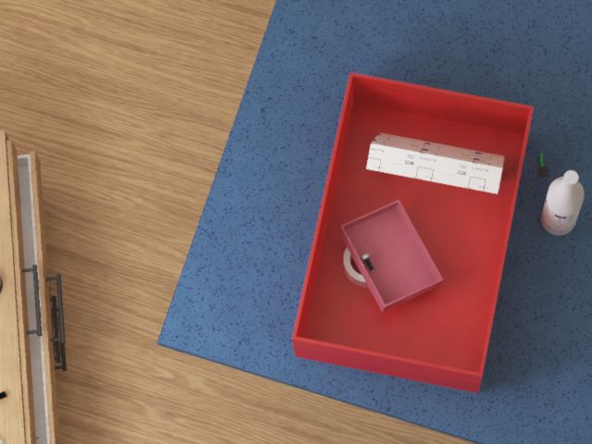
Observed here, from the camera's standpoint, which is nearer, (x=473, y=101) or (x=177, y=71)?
(x=473, y=101)

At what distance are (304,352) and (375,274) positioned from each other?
0.228 metres

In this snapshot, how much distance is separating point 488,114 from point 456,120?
107 millimetres

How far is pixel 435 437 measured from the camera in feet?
16.630

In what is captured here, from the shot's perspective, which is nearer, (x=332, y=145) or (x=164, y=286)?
(x=332, y=145)

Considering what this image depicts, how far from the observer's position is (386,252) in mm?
4396

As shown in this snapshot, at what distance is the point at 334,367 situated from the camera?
4.387 metres

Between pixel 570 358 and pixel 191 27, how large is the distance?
1568 mm

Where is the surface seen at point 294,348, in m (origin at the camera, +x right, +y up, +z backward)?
(-0.003, -0.267, -4.315)

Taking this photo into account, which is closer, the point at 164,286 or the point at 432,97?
the point at 432,97

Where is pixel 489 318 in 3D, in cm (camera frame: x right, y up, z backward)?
(40.2, -20.0, -422.9)

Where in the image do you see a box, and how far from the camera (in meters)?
(436, 163), 4.286 meters

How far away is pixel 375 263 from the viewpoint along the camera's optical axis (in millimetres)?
4385

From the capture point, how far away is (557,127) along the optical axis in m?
4.519

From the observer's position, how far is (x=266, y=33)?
4.608 metres

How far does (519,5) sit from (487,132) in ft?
1.032

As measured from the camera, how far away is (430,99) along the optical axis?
442.8 centimetres

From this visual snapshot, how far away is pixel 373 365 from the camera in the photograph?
431.7cm
